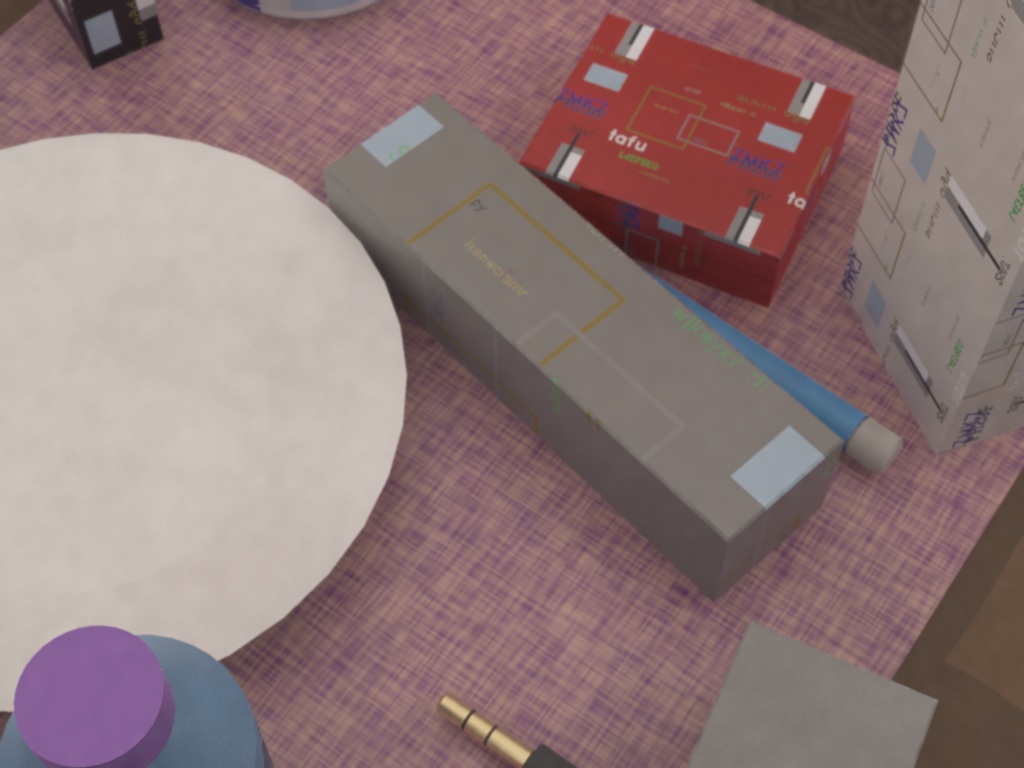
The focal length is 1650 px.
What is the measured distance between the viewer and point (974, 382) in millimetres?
461

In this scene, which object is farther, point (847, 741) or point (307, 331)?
point (307, 331)

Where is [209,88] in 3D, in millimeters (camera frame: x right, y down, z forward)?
(-105, -103, 575)

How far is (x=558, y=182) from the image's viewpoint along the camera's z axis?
0.52 m

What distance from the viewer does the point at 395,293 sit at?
20.53 inches

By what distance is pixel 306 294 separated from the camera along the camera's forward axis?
513 mm

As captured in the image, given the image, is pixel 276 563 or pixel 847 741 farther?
pixel 276 563

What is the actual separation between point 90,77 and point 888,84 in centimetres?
27.8

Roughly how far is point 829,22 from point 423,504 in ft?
1.56

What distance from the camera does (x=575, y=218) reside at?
49.4 cm

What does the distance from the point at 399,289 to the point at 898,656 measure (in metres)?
0.19

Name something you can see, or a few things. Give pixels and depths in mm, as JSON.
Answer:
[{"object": "plug", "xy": [498, 736], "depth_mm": 443}]

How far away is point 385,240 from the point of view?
50.0cm

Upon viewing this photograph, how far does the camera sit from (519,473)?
1.623 feet

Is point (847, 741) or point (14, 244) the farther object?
point (14, 244)

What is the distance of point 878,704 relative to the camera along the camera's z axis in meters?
0.40

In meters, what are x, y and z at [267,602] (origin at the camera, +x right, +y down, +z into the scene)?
(-0.067, 0.060, 0.451)

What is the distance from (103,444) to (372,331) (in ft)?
0.29
